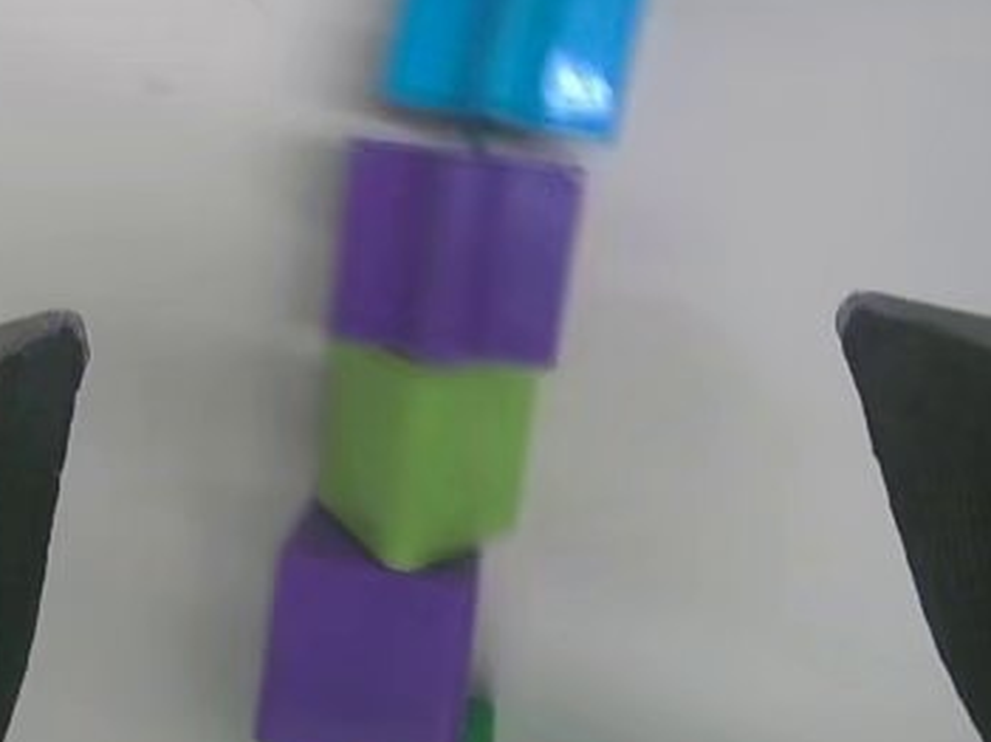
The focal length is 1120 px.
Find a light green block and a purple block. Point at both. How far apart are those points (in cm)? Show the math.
Light green block: at (424, 455), depth: about 15.6 cm
Purple block: at (368, 664), depth: about 16.0 cm
Difference across the image: about 3.2 cm
Depth difference = 16.0 - 15.6 = 0.4 cm
Total distance = sqrt(difference across the image^2 + depth difference^2) = sqrt(3.2^2 + 0.4^2) = 3.2 cm
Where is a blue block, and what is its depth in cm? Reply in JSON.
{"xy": [523, 1], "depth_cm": 15.2}
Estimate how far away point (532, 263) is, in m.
0.15
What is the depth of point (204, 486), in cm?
19.1
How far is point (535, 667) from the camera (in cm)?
18.4
